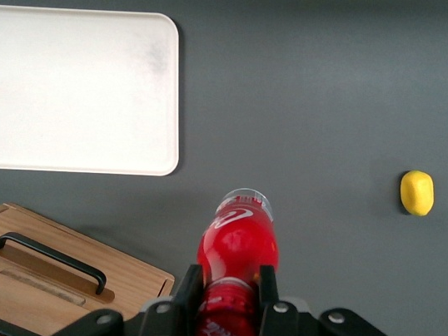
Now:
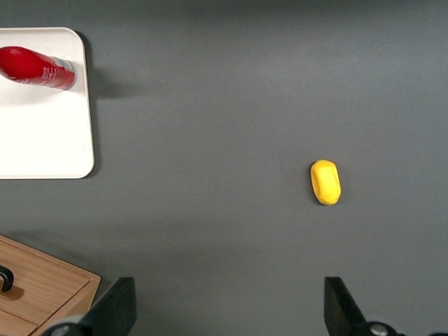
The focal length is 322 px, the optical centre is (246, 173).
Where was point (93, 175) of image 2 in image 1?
[175, 172]
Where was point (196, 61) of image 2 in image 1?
[297, 59]
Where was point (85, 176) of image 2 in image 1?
[167, 174]
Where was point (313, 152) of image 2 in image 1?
[404, 161]
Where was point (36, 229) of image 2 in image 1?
[109, 225]
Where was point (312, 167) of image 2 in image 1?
[405, 177]
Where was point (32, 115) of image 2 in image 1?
[114, 106]
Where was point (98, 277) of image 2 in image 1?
[172, 276]
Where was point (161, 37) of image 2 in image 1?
[263, 32]
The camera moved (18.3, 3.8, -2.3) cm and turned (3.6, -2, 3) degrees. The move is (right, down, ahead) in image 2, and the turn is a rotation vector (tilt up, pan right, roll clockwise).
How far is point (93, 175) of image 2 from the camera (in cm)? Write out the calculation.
Same point in image 1: (175, 172)
Lens distortion: small
Without the rotation = (175, 172) rotated by (-3.6, 2, -3) degrees = (187, 196)
Shift in x = 187 - 93 = 94 px
Pixels from centre = 187 - 246 = -59 px
Depth = (focal length * move right - pixels from centre * move ahead) / shift = (322 * 18.3 - (-59) * (-2.3)) / 94 = (5892.6 - 135.7) / 94 = 5756.9 / 94 = 61.2 cm
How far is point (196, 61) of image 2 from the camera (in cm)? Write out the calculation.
Same point in image 1: (297, 59)
Lens distortion: small
Without the rotation = (297, 59) rotated by (-3.6, 2, -3) degrees = (302, 78)
Shift in x = 302 - 196 = 106 px
Pixels from centre = 302 - 246 = 56 px
Depth = (focal length * move right - pixels from centre * move ahead) / shift = (322 * 18.3 - 56 * (-2.3)) / 106 = (5892.6 - (-128.8)) / 106 = 6021.4 / 106 = 56.8 cm
